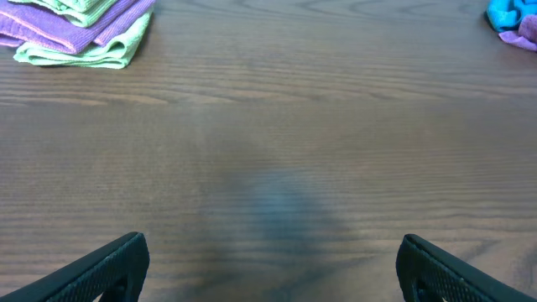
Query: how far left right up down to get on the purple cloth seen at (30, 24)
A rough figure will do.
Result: 249 mm left, then 67 mm up
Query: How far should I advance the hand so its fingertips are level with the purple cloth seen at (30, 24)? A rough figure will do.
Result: approximately 239 mm
